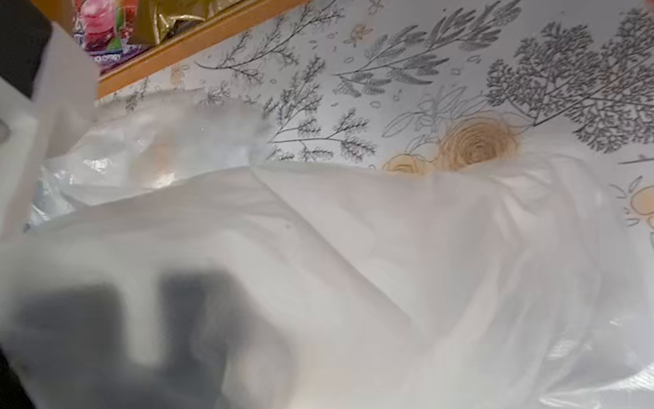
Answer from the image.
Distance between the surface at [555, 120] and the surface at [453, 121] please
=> 4.8 cm
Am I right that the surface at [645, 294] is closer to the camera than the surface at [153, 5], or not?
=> Yes
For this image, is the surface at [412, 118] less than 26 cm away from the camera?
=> No
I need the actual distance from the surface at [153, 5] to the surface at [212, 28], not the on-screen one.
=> 5.9 cm
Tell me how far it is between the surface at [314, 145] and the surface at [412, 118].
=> 6.7 cm
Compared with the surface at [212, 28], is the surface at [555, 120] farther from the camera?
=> No
